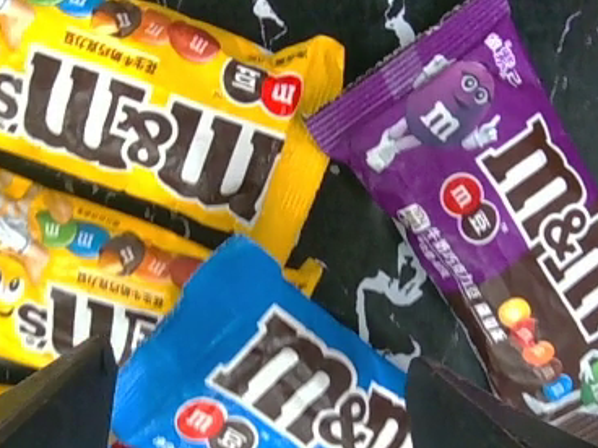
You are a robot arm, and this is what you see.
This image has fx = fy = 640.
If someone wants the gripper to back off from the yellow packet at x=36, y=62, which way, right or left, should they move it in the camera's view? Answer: right
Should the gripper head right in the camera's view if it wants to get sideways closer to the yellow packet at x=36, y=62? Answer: no
